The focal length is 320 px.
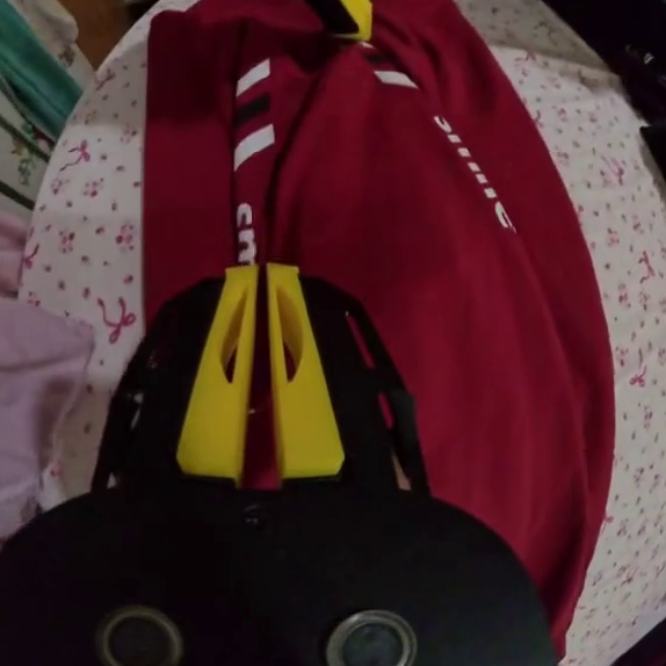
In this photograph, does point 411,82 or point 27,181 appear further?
point 27,181

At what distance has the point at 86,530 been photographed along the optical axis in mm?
41

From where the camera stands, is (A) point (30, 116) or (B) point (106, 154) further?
(A) point (30, 116)

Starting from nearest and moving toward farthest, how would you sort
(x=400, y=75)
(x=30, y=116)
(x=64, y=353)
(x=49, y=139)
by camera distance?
(x=64, y=353) < (x=400, y=75) < (x=30, y=116) < (x=49, y=139)

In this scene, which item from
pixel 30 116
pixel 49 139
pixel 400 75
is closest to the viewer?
pixel 400 75

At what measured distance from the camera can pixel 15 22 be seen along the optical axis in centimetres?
23.9

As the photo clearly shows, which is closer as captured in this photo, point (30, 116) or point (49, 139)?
point (30, 116)

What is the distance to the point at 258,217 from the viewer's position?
0.663 ft

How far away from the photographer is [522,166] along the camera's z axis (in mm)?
237

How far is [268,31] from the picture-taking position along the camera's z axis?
21.6 centimetres

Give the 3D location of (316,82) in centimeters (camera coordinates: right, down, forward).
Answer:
(-0.4, -19.6, 21.0)

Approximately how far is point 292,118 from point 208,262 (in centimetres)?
12.6

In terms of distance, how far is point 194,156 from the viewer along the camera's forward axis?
209mm

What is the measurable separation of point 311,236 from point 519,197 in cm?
17.6

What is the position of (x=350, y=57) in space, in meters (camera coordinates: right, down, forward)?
(0.029, -0.227, 0.214)

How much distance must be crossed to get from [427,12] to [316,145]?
0.815 feet

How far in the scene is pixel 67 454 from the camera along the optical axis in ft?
0.618

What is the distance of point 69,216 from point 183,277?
136 millimetres

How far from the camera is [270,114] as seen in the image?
0.205m

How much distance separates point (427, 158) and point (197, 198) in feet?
0.561

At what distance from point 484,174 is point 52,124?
2.998ft

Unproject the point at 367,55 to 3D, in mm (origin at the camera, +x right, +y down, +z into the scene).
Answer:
(45, -239, 222)

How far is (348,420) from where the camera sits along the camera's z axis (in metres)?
0.075
